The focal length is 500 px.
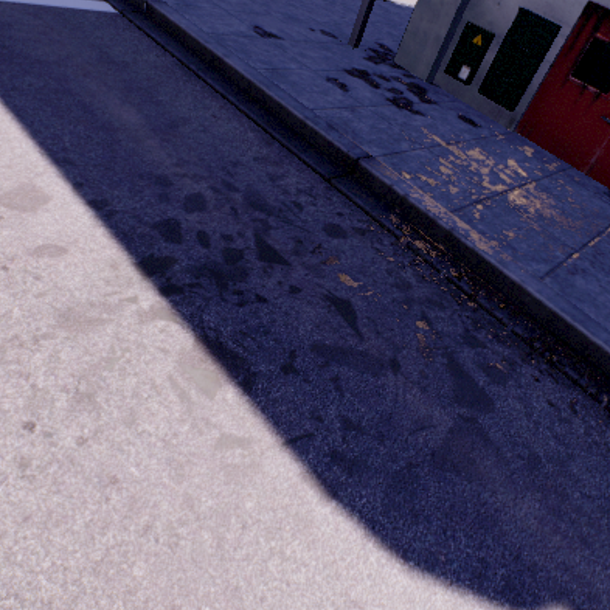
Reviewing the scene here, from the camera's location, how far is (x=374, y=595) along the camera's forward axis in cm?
276

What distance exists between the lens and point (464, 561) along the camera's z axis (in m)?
3.02

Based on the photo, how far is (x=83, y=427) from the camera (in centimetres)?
296

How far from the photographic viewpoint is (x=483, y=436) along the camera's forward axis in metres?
3.73

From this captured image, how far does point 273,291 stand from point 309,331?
49 centimetres

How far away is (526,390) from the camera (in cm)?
423

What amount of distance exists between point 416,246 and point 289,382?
2.44m

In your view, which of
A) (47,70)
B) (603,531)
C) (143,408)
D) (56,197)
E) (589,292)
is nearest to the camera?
(143,408)

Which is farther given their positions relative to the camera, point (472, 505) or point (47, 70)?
point (47, 70)

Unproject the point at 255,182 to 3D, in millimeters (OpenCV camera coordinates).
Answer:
(-527, -1358, 5359)

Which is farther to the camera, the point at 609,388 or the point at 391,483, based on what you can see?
the point at 609,388

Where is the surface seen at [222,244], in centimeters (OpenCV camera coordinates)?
(-72, -56, 445)

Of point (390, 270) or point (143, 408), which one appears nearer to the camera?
point (143, 408)

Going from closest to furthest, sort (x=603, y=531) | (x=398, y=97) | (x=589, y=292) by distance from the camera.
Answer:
1. (x=603, y=531)
2. (x=589, y=292)
3. (x=398, y=97)

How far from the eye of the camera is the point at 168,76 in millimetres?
6659

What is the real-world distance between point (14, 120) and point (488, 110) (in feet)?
25.8

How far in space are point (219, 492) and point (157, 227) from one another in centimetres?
238

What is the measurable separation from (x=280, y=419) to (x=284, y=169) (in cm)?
336

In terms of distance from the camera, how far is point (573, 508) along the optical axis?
3501 millimetres

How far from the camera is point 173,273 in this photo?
158 inches

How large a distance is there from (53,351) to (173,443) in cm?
96

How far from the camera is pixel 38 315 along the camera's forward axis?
3.39 metres

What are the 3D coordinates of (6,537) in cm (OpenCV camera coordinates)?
(-135, 105, 251)
